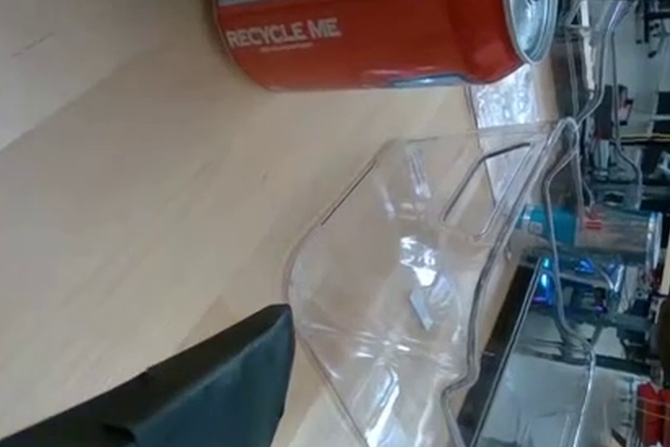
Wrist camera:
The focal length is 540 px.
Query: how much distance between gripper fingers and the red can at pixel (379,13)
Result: The straight-line distance between the gripper tips and the red can at pixel (379,13) is 124mm.
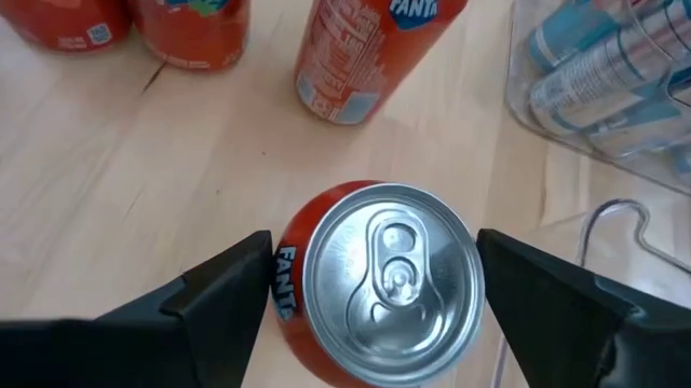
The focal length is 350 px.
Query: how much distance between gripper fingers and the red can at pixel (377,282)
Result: The straight-line distance between the gripper tips and the red can at pixel (377,282) is 22mm.
